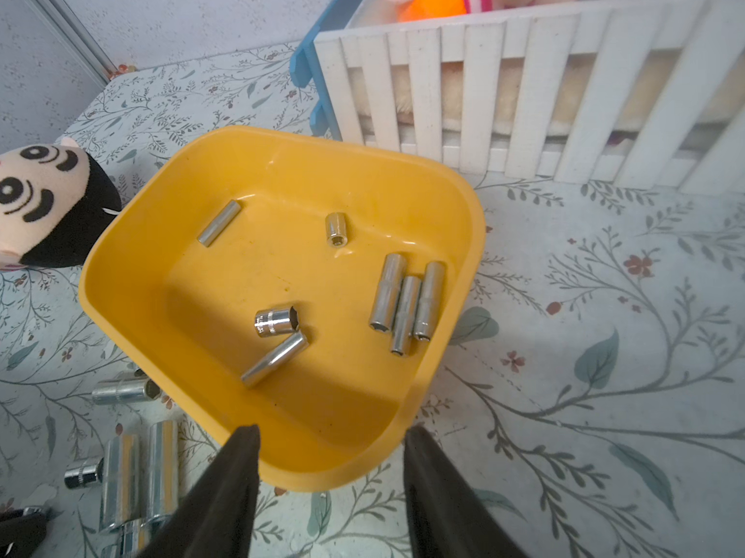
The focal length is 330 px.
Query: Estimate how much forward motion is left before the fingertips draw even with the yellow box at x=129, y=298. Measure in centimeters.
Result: 14.6
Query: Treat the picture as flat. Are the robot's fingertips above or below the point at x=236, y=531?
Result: above
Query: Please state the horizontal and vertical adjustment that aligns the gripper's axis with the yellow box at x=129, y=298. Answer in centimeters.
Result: left by 15.2 / down by 4.6
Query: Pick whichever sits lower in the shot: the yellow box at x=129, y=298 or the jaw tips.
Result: the jaw tips
